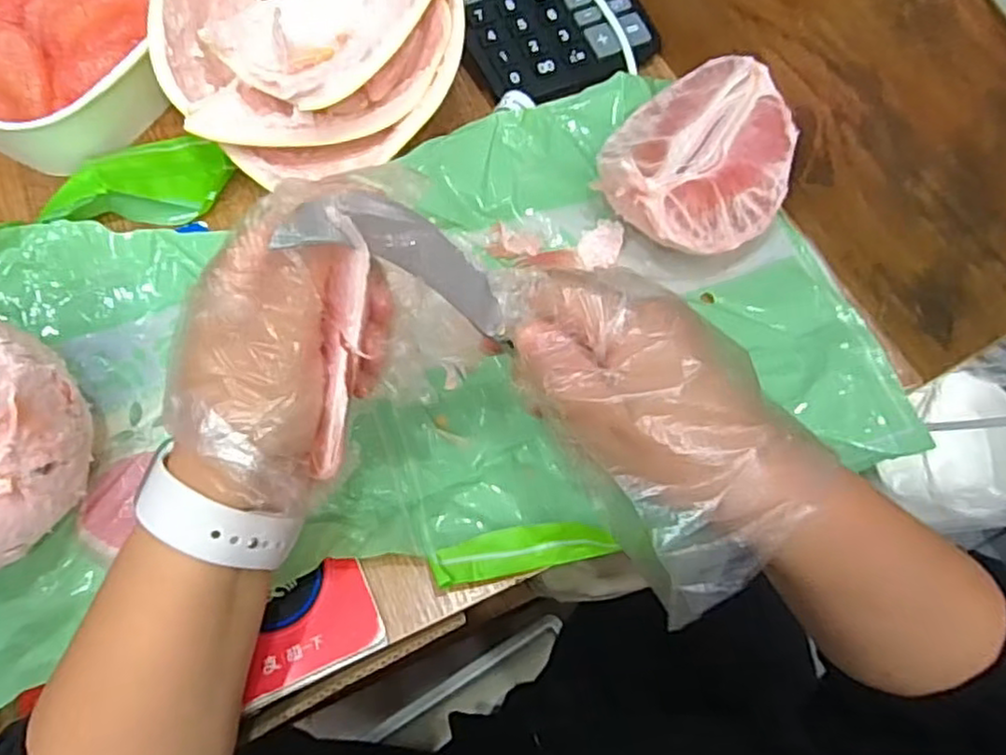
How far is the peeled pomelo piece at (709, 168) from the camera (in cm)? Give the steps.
Edges: (598, 159), (794, 159)
True size: about 10.6 cm
Size in the image = 794 - 598 = 196 px
Focal length: about 680 px
Depth = focal length * true size / size in the image = 680 * 10.6 / 196 = 36.8 cm
